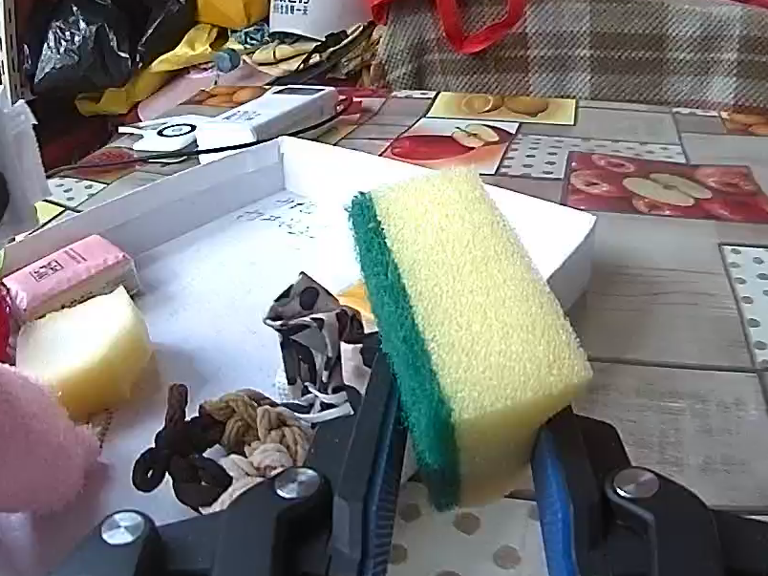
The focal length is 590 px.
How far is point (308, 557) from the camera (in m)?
0.07
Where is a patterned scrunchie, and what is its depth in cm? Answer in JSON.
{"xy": [313, 328], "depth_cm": 19.5}
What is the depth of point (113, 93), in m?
1.01
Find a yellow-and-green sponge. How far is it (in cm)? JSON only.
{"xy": [471, 328], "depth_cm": 9.5}
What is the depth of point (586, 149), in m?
0.51
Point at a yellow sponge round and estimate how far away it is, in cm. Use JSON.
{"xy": [89, 347], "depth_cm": 20.7}
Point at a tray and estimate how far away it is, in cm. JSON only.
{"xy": [318, 160], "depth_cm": 39.3}
